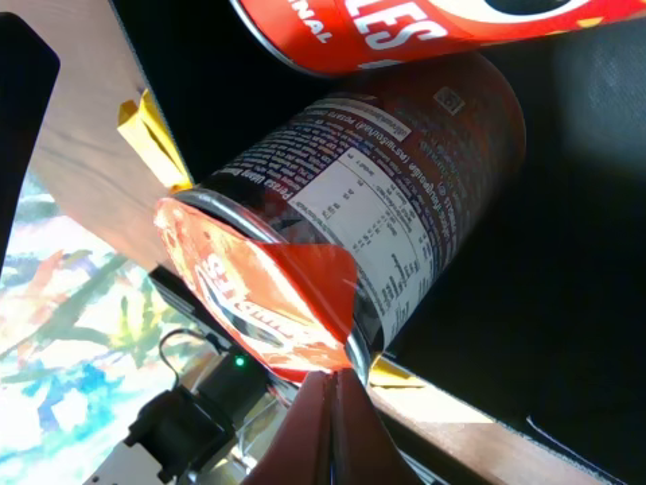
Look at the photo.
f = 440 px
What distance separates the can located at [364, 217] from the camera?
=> The can located at [364, 217] sits about 4.1 in away.
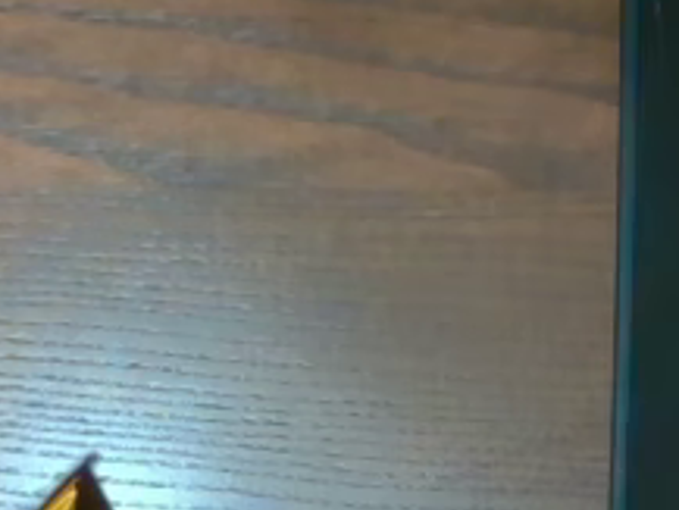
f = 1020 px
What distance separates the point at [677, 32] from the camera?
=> The point at [677, 32] sits about 8.5 in away.
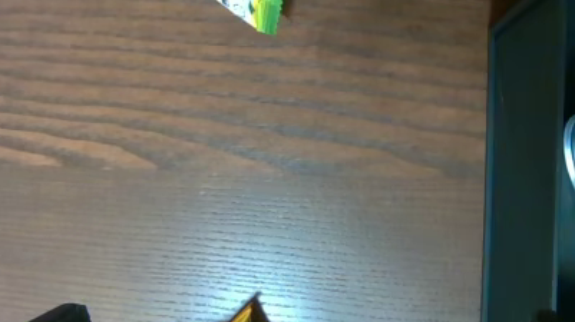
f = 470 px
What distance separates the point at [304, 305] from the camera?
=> The point at [304, 305] sits about 10.4 in away.
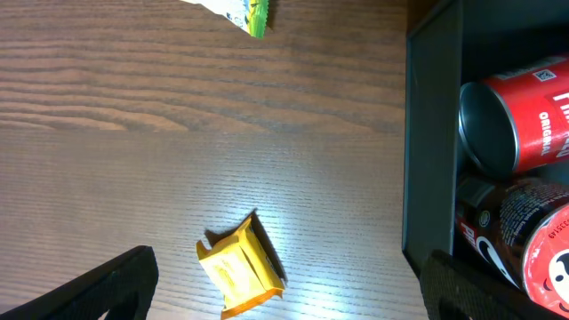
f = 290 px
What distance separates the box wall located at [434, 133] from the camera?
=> The box wall located at [434, 133] sits about 7.2 in away.
